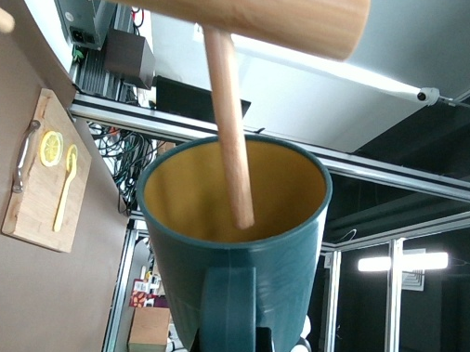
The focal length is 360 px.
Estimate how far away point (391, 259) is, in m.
1.504
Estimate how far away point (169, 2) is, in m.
0.107
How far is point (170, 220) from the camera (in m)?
0.175
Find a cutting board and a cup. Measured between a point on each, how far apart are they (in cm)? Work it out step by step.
Cutting board: pixel (32, 211), depth ~ 57.8 cm
Cup: pixel (233, 280), depth ~ 12.5 cm
Difference across the image ~ 35.6 cm
Depth difference = 57.8 - 12.5 = 45.3 cm
Distance = sqrt(difference across the image**2 + depth difference**2) = sqrt(35.6**2 + 45.3**2) = 57.6 cm
